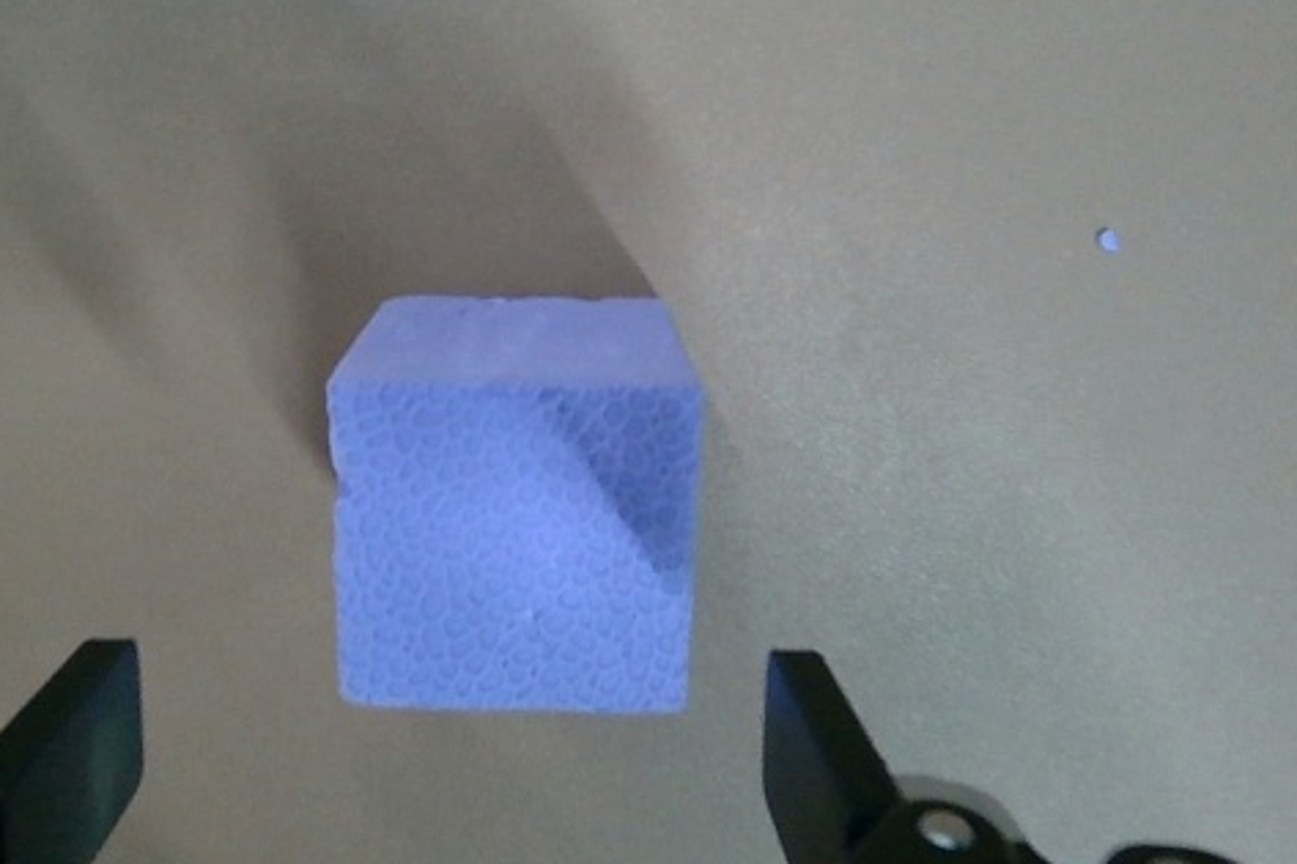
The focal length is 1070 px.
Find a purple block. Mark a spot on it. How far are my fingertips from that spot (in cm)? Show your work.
Where the fingertips would meet: at (454, 704), depth ≈ 16.4 cm
Purple block: at (516, 440), depth ≈ 16.8 cm
Ahead = object depth - fingertip depth = 16.8 - 16.4 = 0.4 cm
Right of the fingertips ≈ 1.0 cm
Down from the fingertips ≈ -4.0 cm
Total distance = sqrt(ahead^2 + right^2 + down^2) = sqrt(0.4^2 + 1.0^2 + (-4.0)^2) = 4.1 cm
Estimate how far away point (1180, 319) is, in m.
0.221
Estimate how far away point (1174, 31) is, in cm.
20.6
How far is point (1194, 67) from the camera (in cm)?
20.8
